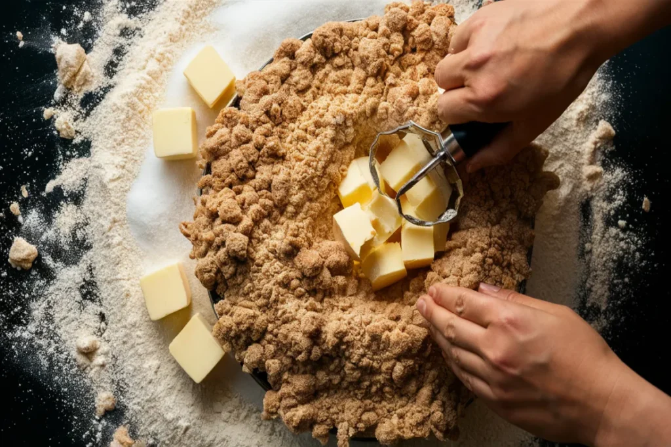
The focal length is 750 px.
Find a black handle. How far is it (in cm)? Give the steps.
Position in the image: (476, 135)
Edge pixels: (454, 139), (508, 123)
Apparent size = sqrt((508 - 454)^2 + (139 - 123)^2) = 56 px
Physical size ≈ 4.1 cm
Distance from the camera = focal length * physical size / apparent size = 750 * 4.1 / 56 = 54.9 cm
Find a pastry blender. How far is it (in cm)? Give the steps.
Position in the image: (442, 159)
Edge pixels: (387, 196), (506, 122)
Apparent size = sqrt((506 - 387)^2 + (196 - 122)^2) = 140 px
Physical size ≈ 10.4 cm
Distance from the camera = focal length * physical size / apparent size = 750 * 10.4 / 140 = 55.7 cm
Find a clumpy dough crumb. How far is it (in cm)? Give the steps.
Position in the image: (73, 66)
Edge pixels: (63, 42), (82, 89)
Apparent size = sqrt((82 - 63)^2 + (89 - 42)^2) = 51 px
Physical size ≈ 4.7 cm
Distance from the camera = focal length * physical size / apparent size = 750 * 4.7 / 51 = 69.1 cm
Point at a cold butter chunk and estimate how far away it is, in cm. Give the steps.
Position in the image: (196, 348)
Edge pixels: (193, 315), (199, 383)
Apparent size = sqrt((199 - 193)^2 + (383 - 315)^2) = 68 px
Physical size ≈ 5.8 cm
Distance from the camera = focal length * physical size / apparent size = 750 * 5.8 / 68 = 64.0 cm
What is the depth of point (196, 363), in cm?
64.7
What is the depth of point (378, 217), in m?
0.606
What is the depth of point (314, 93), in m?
0.597
